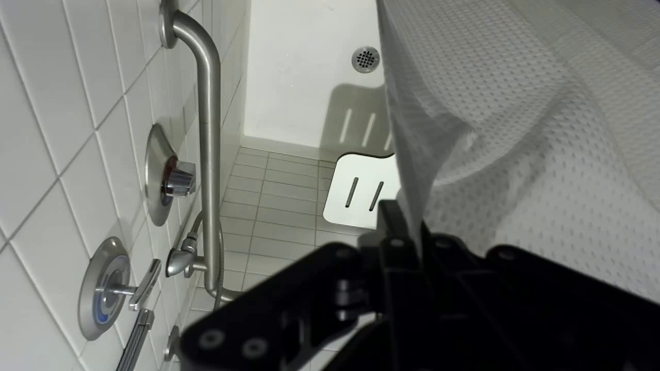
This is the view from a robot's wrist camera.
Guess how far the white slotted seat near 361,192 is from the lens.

135.8 cm

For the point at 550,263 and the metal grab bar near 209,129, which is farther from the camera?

The metal grab bar near 209,129

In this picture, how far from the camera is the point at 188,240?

86.8 cm

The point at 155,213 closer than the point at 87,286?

No

